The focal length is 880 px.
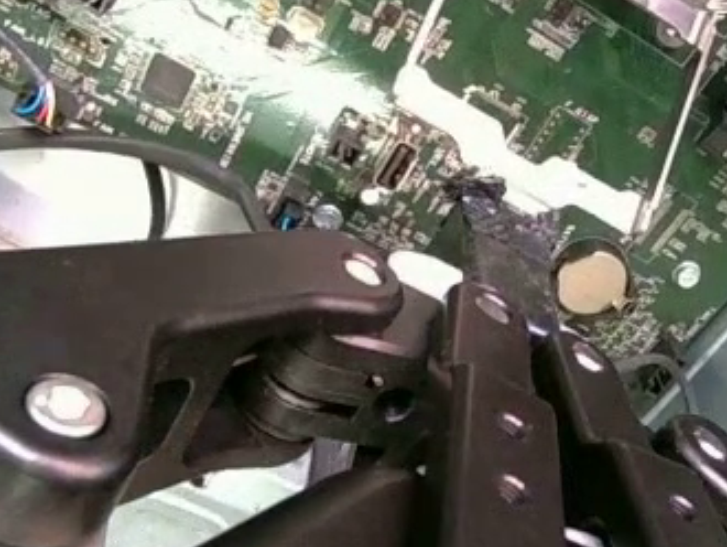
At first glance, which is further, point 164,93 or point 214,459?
point 164,93

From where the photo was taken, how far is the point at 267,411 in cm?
10.9

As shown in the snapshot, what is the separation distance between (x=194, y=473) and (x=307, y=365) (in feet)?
0.063

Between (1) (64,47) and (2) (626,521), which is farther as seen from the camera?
(1) (64,47)

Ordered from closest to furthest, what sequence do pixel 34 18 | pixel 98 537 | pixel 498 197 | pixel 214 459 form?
pixel 98 537, pixel 214 459, pixel 498 197, pixel 34 18

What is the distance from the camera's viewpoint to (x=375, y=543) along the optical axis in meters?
0.077

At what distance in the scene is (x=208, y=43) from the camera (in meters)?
0.217

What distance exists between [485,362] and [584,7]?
0.129m

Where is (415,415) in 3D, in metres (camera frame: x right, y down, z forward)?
(0.007, 0.019, 0.114)

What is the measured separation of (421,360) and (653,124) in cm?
13.3

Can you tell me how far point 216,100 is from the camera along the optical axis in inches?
8.79

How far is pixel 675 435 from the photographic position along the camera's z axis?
119 mm

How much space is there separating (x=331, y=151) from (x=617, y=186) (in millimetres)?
76

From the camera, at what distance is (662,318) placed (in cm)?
24.8

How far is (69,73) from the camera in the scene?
0.222m

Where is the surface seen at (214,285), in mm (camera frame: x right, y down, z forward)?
(-16, 1, 98)

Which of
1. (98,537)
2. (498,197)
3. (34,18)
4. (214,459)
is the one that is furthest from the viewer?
(34,18)

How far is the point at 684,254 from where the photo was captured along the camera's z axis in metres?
0.238

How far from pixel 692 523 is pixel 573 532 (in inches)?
0.51

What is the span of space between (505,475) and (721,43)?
0.535 ft

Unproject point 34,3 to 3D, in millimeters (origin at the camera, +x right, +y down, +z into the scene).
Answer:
(-78, -64, 214)

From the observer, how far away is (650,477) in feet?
0.312
